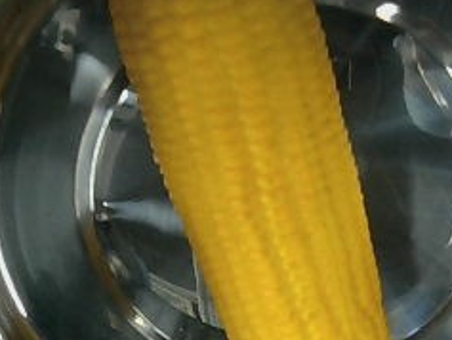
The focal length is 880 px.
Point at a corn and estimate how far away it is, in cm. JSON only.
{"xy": [216, 27], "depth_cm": 20.5}
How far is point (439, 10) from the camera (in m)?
0.255
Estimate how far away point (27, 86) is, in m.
0.253
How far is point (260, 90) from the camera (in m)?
0.212
